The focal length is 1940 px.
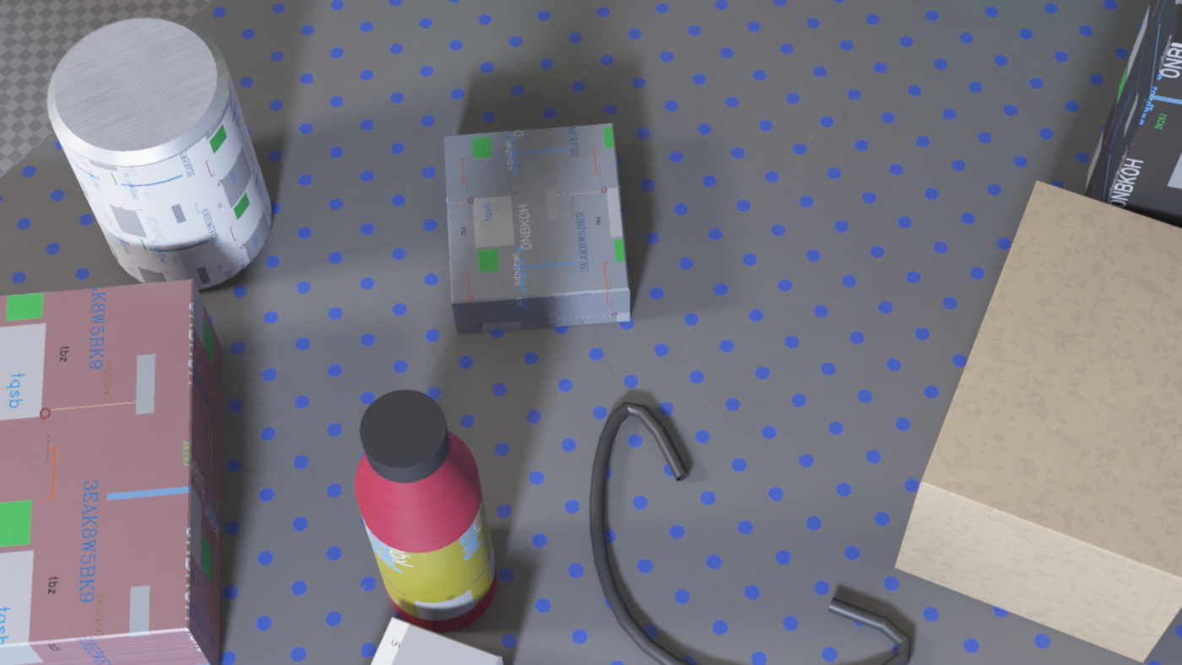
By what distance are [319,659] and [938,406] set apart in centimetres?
28.1

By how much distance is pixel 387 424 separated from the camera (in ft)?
2.198

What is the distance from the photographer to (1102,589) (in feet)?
2.400

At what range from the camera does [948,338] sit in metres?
0.845

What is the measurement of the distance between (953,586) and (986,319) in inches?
4.50

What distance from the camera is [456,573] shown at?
29.00 inches

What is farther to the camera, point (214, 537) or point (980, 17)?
point (980, 17)

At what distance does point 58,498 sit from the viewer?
0.754 metres

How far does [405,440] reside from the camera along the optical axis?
66.7 centimetres

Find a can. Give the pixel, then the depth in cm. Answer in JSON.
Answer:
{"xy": [161, 150], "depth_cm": 77.1}

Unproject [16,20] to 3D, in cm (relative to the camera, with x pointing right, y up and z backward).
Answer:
(-53.3, 28.9, -179.8)

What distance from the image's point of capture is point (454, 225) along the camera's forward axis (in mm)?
844

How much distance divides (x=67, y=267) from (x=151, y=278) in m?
0.046

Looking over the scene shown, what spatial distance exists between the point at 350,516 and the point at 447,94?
21.7cm

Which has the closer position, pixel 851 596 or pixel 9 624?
pixel 9 624

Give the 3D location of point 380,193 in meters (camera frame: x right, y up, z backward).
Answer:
(-0.096, 0.064, -0.888)

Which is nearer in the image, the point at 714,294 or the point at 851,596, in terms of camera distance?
the point at 851,596

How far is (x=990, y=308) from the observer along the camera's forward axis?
29.63 inches
